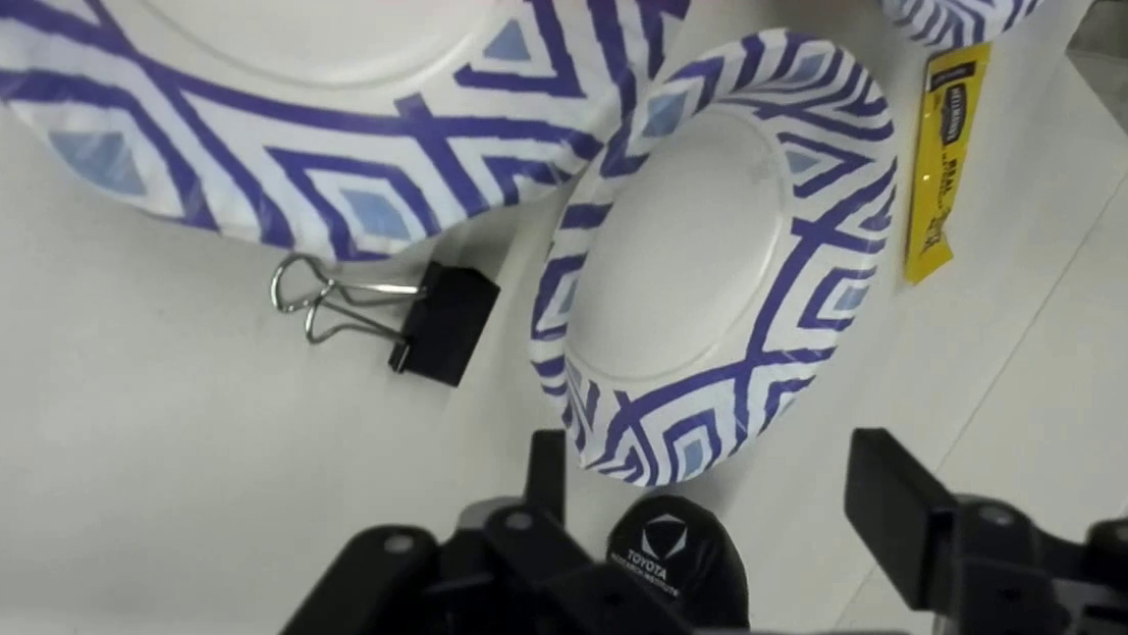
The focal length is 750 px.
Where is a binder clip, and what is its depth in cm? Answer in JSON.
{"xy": [455, 294], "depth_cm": 20.3}
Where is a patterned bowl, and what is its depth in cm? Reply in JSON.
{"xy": [722, 232], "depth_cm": 26.9}
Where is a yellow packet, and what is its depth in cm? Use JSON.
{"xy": [954, 80], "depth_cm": 30.4}
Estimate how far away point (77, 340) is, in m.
0.165
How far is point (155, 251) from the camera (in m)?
0.165
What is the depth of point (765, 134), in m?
0.252
